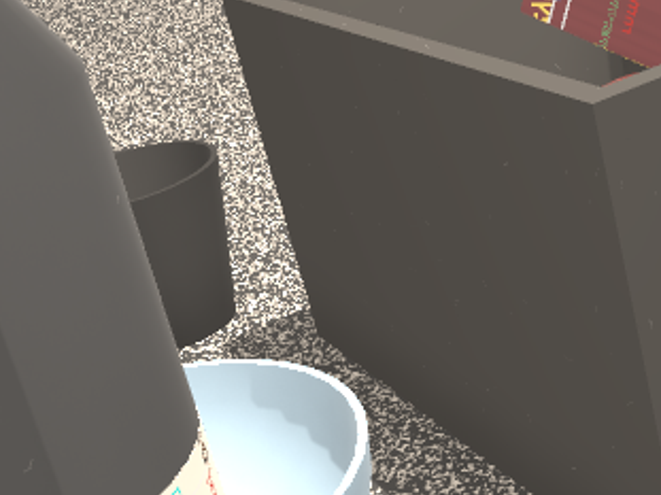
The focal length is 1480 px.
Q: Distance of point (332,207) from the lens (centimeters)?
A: 62.7 centimetres.
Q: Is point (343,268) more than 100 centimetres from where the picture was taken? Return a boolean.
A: False
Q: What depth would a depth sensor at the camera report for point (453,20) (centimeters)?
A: 69.6 centimetres.
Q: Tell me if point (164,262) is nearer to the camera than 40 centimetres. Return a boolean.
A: False
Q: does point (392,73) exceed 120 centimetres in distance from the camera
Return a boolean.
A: False
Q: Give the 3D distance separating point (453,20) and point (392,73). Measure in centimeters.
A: 19.2 centimetres.
